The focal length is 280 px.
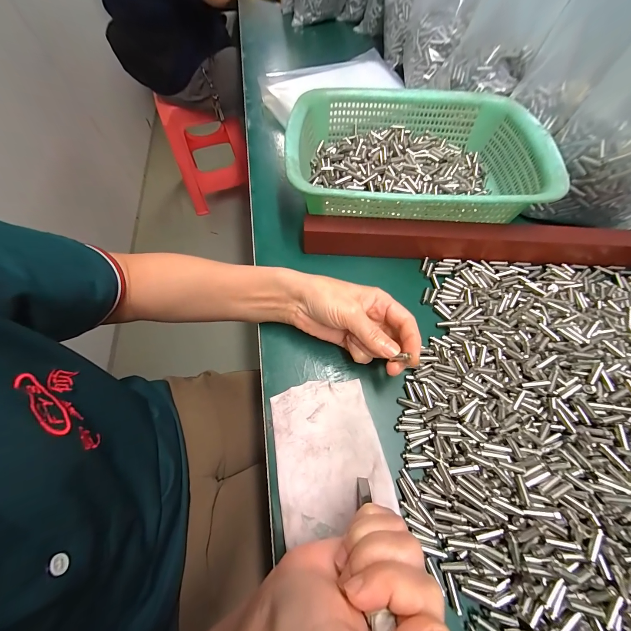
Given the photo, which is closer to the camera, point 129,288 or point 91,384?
point 91,384

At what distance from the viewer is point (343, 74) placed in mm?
508

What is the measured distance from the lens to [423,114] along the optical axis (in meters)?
0.390

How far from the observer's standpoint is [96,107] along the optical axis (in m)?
1.217

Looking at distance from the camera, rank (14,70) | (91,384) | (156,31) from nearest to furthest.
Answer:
1. (91,384)
2. (156,31)
3. (14,70)

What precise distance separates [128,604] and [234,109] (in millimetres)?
1358

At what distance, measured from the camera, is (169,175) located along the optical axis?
1509 mm

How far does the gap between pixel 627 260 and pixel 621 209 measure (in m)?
0.058

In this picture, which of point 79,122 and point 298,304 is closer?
point 298,304

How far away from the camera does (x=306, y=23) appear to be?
660mm

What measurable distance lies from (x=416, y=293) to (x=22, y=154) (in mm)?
1855

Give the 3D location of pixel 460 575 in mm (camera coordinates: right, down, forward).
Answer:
(100, 179, 190)

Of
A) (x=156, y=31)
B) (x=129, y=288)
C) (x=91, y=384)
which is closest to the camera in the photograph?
(x=91, y=384)

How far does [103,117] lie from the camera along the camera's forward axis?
1.255 metres

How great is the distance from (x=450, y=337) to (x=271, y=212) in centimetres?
26.8

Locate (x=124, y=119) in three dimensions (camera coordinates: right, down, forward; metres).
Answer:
(-0.892, -0.914, 1.286)

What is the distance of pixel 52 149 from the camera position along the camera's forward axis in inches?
50.52

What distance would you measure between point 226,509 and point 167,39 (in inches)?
52.33

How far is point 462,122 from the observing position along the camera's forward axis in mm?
394

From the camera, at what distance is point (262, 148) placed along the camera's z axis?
1.410 ft

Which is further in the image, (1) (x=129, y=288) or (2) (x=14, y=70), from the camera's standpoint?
(2) (x=14, y=70)

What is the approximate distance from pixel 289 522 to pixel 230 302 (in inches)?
7.51

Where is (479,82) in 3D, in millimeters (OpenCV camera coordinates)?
(232, -331, 392)
